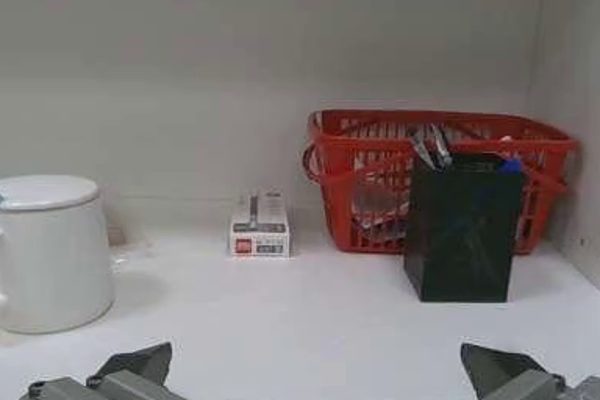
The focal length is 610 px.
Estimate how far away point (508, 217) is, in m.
0.468
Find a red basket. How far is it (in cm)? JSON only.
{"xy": [377, 167], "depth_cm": 54.1}
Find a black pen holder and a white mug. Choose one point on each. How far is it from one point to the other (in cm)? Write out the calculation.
Black pen holder: at (469, 227), depth ≈ 47.2 cm
White mug: at (41, 253), depth ≈ 41.3 cm
Difference in the image plane ≈ 30.8 cm
Depth difference = 47.2 - 41.3 = 5.9 cm
Straight-line distance = sqrt(difference in the image plane^2 + depth difference^2) = sqrt(30.8^2 + 5.9^2) = 31.4 cm
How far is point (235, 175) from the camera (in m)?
0.744
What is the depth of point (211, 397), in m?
0.364
